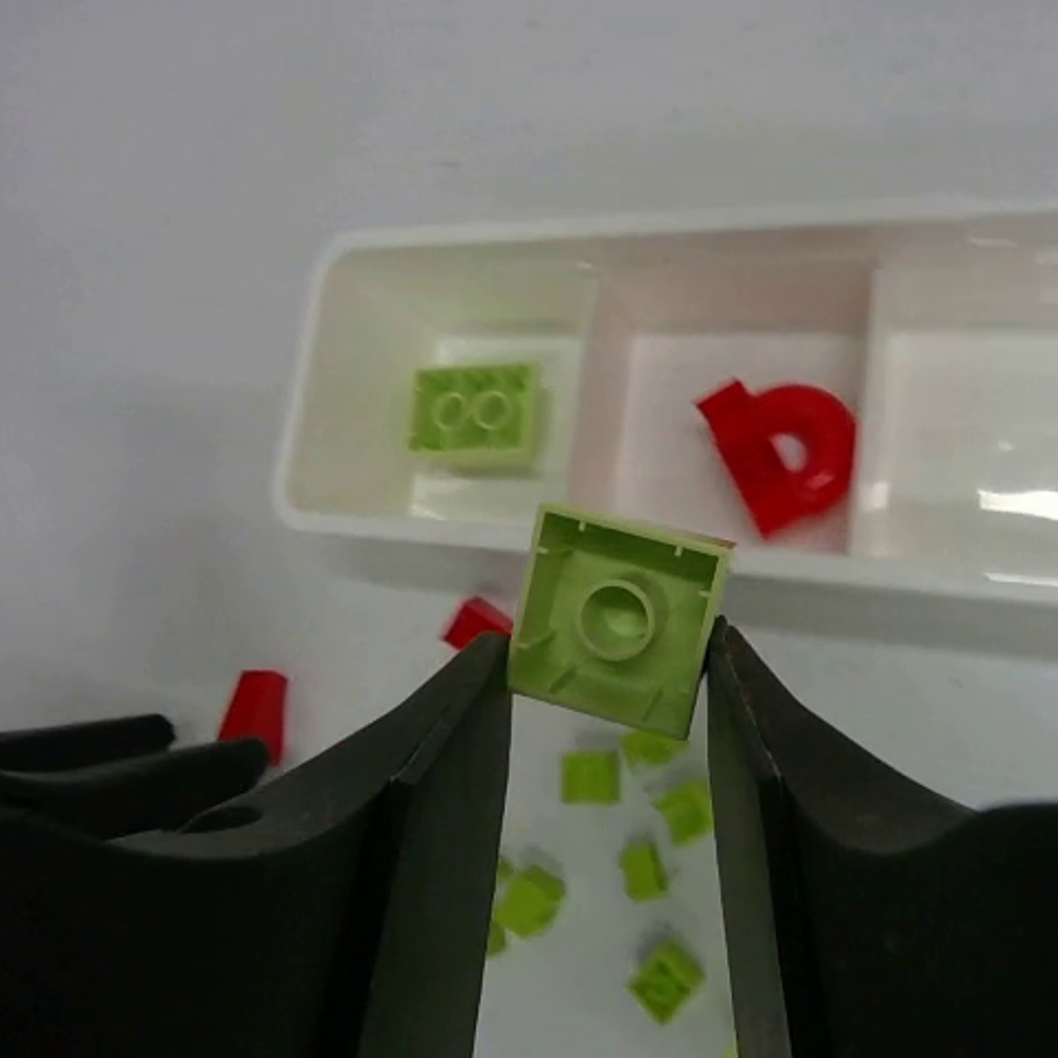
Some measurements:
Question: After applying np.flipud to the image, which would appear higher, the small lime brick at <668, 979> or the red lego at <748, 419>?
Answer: The small lime brick

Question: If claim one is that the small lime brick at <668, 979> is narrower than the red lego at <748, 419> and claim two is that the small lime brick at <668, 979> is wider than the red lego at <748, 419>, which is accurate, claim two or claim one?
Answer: Claim one

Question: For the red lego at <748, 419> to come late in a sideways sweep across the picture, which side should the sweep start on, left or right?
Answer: Left

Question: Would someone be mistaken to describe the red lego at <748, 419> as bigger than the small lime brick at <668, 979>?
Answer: No

